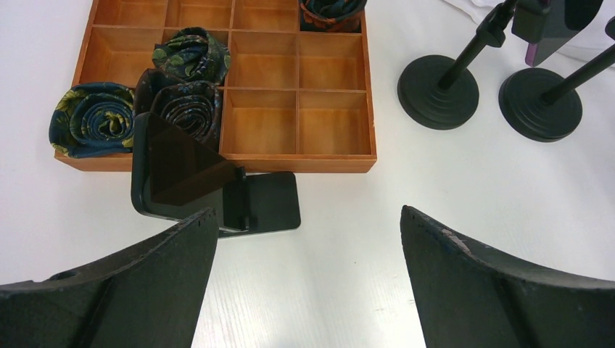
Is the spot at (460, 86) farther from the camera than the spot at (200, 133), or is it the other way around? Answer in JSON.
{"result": "spot at (460, 86)"}
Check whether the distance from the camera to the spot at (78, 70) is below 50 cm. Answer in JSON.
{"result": true}
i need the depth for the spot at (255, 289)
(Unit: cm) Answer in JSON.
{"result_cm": 34.7}
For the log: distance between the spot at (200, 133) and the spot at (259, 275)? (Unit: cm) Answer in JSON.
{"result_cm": 17.3}
